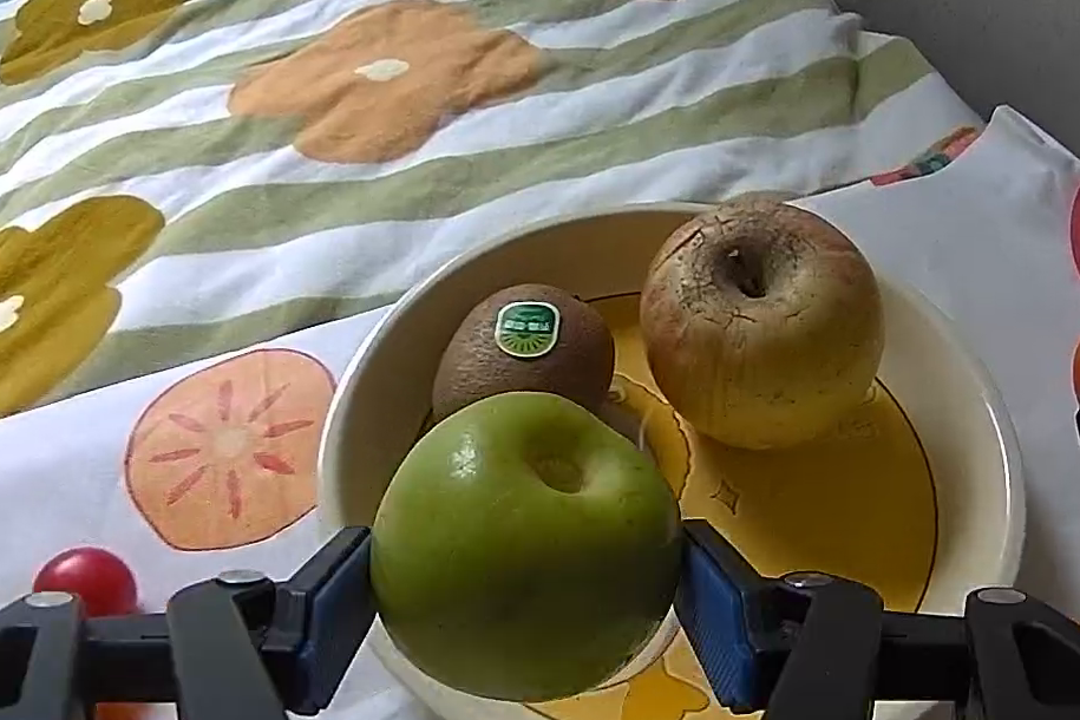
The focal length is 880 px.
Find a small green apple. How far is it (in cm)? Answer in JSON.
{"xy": [525, 535], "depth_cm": 12.2}
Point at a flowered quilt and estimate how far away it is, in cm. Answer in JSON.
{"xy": [164, 156], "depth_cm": 72.3}
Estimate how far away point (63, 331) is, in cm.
57.1
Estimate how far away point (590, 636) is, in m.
0.12
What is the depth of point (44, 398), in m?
0.52
